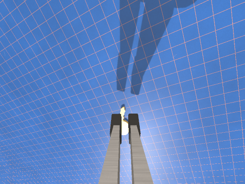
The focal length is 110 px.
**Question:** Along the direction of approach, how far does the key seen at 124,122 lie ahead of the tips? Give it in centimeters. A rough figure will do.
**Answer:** around 2 centimeters

